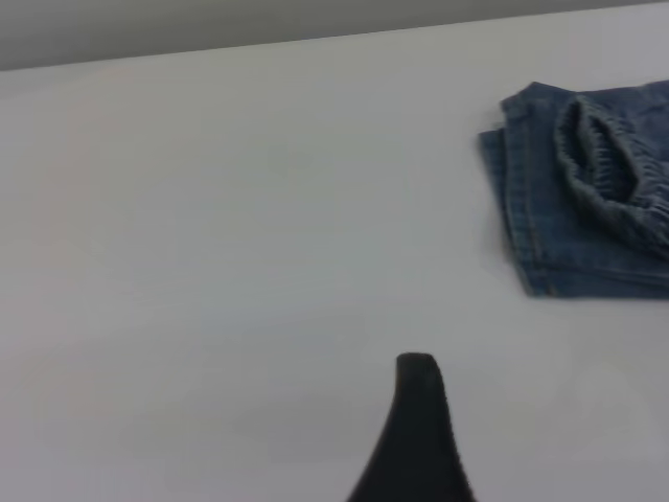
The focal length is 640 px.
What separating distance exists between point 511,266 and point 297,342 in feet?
0.60

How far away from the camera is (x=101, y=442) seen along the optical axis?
1.419 feet

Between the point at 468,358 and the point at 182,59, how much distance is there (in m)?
0.44

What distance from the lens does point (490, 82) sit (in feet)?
2.13

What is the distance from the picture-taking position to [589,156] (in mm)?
519

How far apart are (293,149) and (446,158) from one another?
0.14 metres

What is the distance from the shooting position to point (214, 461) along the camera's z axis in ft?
1.39

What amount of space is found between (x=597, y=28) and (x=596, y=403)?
44.3cm

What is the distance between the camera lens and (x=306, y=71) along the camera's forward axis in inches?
26.18

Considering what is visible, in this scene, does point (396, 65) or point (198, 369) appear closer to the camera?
point (198, 369)

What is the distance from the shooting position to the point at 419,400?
0.344ft

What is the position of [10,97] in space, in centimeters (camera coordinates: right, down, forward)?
(-33.0, -16.2, 64.6)

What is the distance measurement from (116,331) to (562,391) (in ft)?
1.08

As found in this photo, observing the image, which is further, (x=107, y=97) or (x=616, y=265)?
(x=107, y=97)

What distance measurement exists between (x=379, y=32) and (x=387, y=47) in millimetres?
29

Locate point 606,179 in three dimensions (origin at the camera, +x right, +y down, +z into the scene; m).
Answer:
(0.206, -0.062, 0.500)

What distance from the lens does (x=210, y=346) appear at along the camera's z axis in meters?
0.47

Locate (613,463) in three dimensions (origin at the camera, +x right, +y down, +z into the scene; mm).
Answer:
(180, 135, 427)

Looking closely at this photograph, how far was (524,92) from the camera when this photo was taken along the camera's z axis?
1.995 feet

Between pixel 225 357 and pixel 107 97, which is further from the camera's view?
pixel 107 97

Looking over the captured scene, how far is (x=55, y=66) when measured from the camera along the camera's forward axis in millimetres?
673
